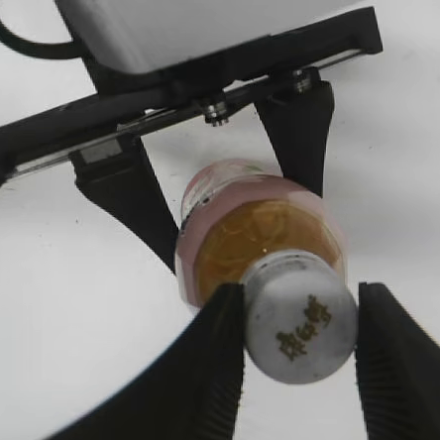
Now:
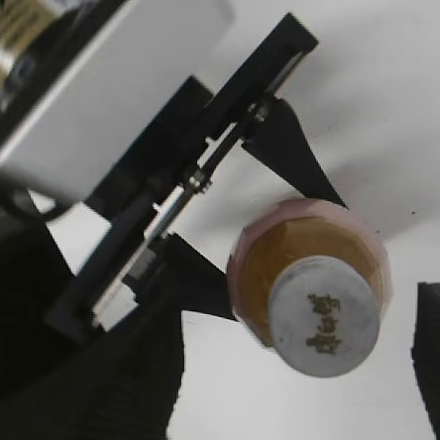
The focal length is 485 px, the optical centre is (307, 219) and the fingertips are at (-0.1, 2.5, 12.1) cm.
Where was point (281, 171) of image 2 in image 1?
[277, 144]
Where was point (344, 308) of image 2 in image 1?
[330, 328]
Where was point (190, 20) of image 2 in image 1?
out of view
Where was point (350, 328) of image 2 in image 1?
[320, 348]
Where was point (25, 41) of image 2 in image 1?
out of view
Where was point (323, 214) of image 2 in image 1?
[317, 211]
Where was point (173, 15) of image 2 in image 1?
out of view
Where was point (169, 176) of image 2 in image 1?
[192, 93]
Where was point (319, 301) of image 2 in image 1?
[315, 306]
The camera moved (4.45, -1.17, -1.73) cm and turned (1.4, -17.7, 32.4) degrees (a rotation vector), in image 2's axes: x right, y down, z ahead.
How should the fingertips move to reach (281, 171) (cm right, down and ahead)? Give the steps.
In image 1: (277, 144)
Lens distortion: small
Corrected for the turn = (277, 144) rotated by (-1.4, 17.7, -32.4) degrees = (388, 141)
Shift in x = 388 − 281 = 107 px
Pixels from centre = 388 − 307 = 81 px
Depth = (focal length × move right − pixels from centre × move ahead) / shift = (485 × 4.45 − 81 × (-1.73)) / 107 = (2158.25 − (-140.13)) / 107 = 2298.38 / 107 = 21.5 cm
Right of the camera = (x − centre x) × depth / focal length = (281 − 307) × 21.5 / 485 = -1.2 cm
Down from the camera = (y − centre y) × depth / focal length = (171 − 219) × 21.5 / 485 = -2.1 cm
Offset = (right, down, depth) − fingertips = (-1.2, -2.1, 21.5) − (-0.1, 2.5, 12.1) = (-1.1, -4.6, 9.4) cm
Between the fingers? no
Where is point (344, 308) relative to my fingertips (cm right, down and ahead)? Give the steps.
In image 1: (330, 328)
Lens distortion: small
Corrected for the turn = (330, 328) rotated by (-1.4, 17.7, -32.4) degrees = (545, 274)
Shift in x = 545 − 344 = 201 px
Pixels from centre = 545 − 307 = 238 px
Depth = (focal length × move right − pixels from centre × move ahead) / shift = (485 × 4.45 − 238 × (-1.73)) / 201 = (2158.25 − (-411.74)) / 201 = 2569.99 / 201 = 12.8 cm
Right of the camera = (x − centre x) × depth / focal length = (344 − 307) × 12.8 / 485 = 1.0 cm
Down from the camera = (y − centre y) × depth / focal length = (308 − 219) × 12.8 / 485 = 2.3 cm
Offset = (right, down, depth) − fingertips = (1.0, 2.3, 12.8) − (-0.1, 2.5, 12.1) = (1.1, -0.2, 0.7) cm
Between the fingers? maybe
